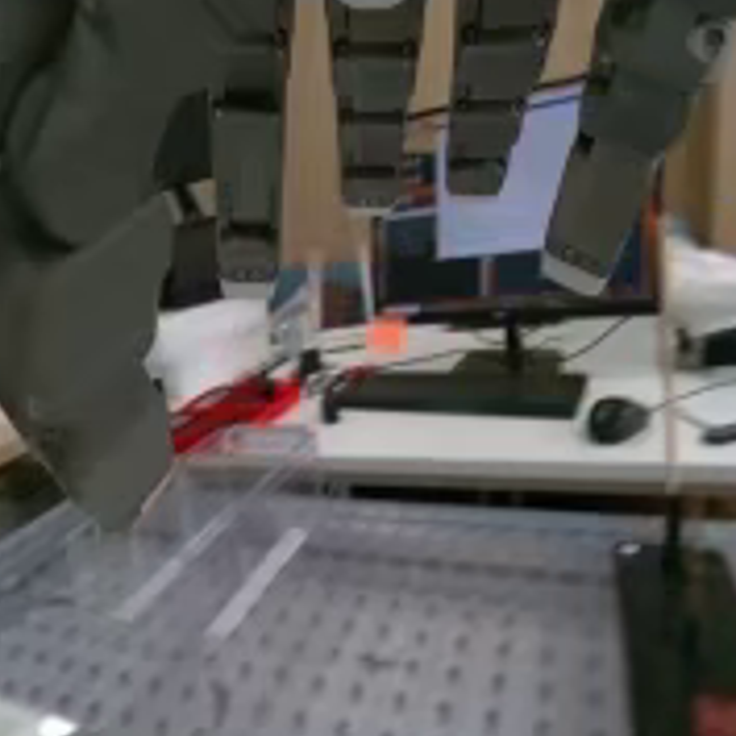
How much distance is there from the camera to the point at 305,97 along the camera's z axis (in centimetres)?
294.7

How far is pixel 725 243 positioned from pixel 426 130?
1619mm

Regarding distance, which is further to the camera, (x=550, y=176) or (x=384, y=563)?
(x=550, y=176)

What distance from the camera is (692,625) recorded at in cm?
31.9

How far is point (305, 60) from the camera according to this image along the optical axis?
2920 millimetres

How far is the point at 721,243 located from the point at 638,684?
7.624ft

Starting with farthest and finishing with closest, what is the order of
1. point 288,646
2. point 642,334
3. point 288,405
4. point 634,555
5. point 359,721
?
point 642,334 → point 288,405 → point 634,555 → point 288,646 → point 359,721

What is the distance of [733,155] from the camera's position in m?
2.171

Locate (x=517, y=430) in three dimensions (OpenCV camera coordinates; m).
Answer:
(0.208, 0.066, 0.807)

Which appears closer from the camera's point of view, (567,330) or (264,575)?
(264,575)

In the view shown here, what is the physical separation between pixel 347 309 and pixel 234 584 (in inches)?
85.94

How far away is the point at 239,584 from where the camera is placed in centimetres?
41.5

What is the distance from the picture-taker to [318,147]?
2.960 meters

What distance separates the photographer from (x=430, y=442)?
79.9 centimetres

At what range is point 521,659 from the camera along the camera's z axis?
315mm

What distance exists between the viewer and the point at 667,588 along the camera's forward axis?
352 mm

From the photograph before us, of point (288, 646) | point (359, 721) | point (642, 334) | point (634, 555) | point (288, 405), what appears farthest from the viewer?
point (642, 334)

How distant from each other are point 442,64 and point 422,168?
172.7cm

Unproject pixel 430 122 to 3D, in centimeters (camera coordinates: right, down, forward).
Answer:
(12.3, -36.9, 115.9)

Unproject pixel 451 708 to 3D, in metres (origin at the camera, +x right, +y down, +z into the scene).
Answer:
(0.042, 0.131, 0.287)

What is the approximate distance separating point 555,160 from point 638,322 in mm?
365

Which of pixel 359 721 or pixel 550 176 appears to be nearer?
pixel 359 721

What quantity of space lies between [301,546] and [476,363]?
691 mm
